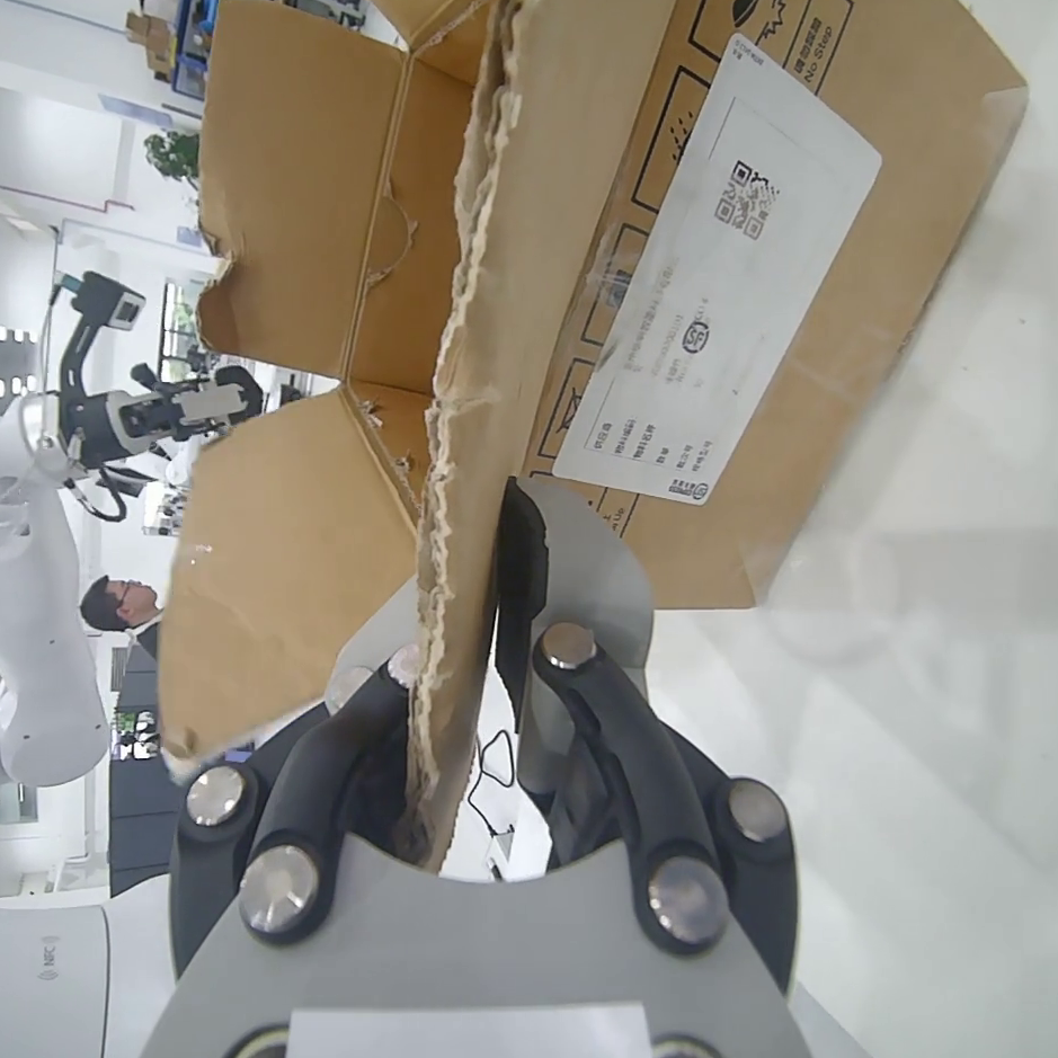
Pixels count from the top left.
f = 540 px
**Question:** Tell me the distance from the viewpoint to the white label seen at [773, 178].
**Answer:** 14.7 cm

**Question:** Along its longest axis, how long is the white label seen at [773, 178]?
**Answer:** 12.4 cm

